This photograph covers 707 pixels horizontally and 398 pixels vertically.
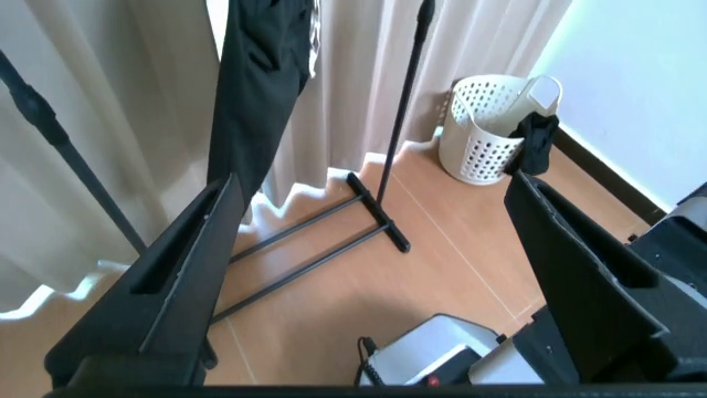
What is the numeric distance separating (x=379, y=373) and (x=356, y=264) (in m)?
0.491

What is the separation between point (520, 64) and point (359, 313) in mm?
1321

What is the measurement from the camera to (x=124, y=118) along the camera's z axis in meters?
0.816

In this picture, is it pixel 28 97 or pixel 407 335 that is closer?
pixel 28 97

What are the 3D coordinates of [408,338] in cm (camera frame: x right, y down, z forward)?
(15.0, 35.7, 93.4)

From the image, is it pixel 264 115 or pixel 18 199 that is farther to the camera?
pixel 18 199

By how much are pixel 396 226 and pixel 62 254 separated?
1.089m

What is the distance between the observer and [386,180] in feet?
4.207

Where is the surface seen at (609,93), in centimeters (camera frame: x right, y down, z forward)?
(108.5, -45.3, 149.2)

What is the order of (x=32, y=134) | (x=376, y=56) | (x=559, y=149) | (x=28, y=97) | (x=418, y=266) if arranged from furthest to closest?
(x=559, y=149) → (x=418, y=266) → (x=376, y=56) → (x=32, y=134) → (x=28, y=97)

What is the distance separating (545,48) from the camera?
5.314 ft

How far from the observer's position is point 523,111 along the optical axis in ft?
5.191

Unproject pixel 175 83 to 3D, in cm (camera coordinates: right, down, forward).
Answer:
(-41.7, -28.1, 85.1)

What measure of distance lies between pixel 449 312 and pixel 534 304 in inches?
12.47

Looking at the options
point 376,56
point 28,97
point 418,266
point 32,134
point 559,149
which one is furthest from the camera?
point 559,149

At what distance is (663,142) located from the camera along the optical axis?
138.8cm

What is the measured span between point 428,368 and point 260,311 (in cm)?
58.3

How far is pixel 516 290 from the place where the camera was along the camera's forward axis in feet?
4.312

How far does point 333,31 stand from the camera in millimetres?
1007

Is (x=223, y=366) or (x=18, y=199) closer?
(x=18, y=199)

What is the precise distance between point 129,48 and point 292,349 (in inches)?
36.26

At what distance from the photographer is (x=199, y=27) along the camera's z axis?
0.769m

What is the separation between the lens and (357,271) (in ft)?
4.299
